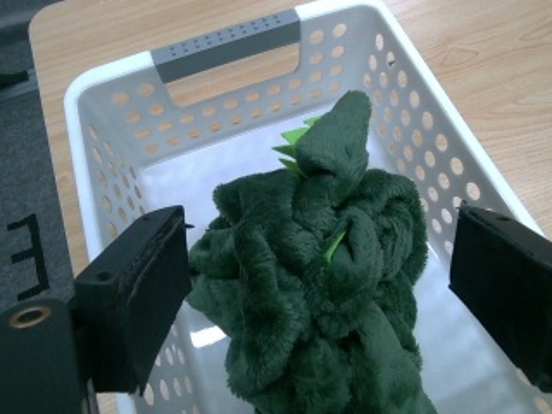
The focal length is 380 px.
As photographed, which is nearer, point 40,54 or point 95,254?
point 95,254

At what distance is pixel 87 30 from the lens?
0.995 ft

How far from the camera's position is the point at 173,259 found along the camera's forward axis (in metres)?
0.088

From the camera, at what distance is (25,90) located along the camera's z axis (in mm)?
1042

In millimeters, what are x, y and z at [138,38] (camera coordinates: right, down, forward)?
(-109, -134, 297)

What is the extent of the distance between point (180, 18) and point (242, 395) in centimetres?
28.7

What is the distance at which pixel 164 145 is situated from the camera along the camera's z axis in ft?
0.783

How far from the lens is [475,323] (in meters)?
0.201

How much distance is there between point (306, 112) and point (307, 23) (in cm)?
6.6

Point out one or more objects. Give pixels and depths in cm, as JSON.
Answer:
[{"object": "green plush toy", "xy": [321, 259], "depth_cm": 13.0}, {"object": "white basket", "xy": [433, 130], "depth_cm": 18.3}]

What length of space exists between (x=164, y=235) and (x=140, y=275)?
14 mm

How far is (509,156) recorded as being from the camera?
244 mm

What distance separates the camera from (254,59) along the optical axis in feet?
0.920

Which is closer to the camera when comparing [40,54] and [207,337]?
[207,337]

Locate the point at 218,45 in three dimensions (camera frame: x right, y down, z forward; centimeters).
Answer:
(-3.0, -8.3, 19.2)

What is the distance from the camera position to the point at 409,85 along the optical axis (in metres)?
0.191

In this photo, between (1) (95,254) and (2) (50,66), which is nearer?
(1) (95,254)

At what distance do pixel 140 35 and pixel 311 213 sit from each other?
24.2 cm
